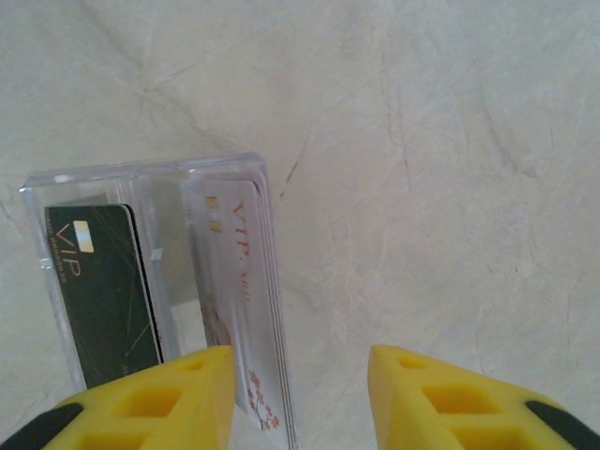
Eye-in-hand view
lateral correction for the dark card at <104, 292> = left
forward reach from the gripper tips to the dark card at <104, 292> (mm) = 30
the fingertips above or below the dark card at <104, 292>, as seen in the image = below
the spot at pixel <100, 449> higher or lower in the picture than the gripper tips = lower
